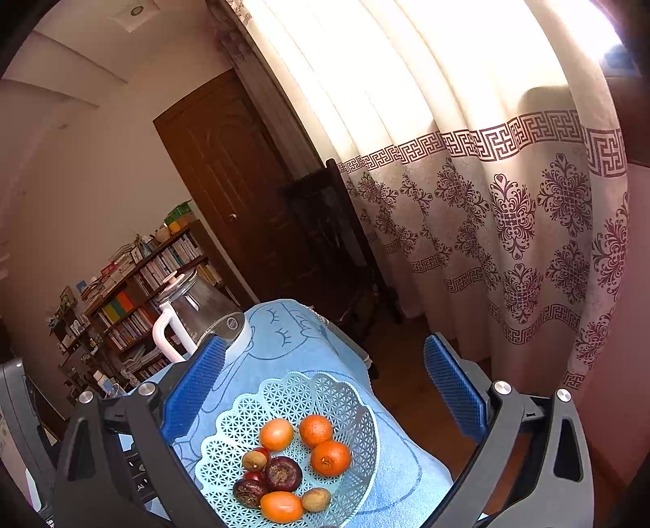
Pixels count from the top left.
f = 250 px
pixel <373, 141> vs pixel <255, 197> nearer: pixel <373, 141>
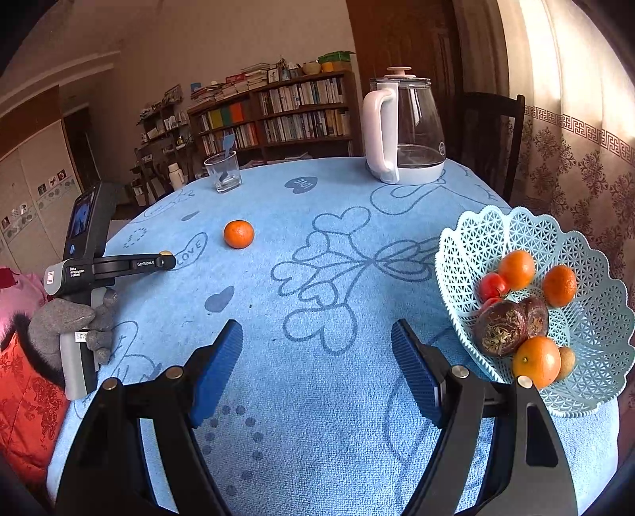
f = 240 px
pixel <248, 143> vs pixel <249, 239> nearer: pixel <249, 239>
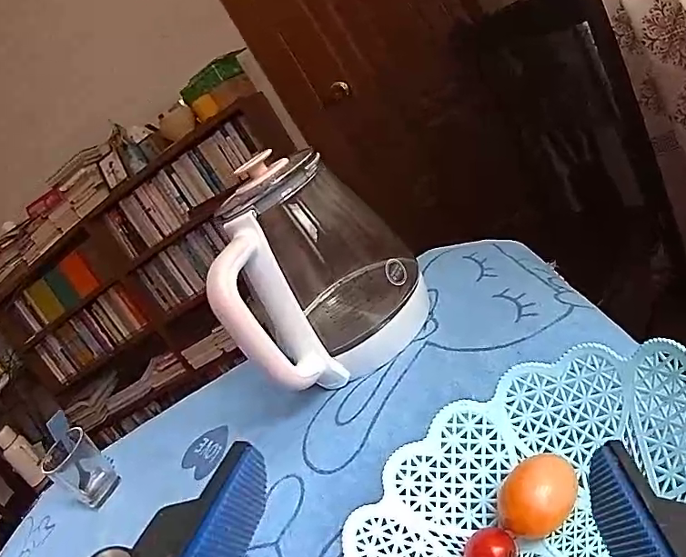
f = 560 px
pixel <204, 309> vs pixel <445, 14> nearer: pixel <445, 14>
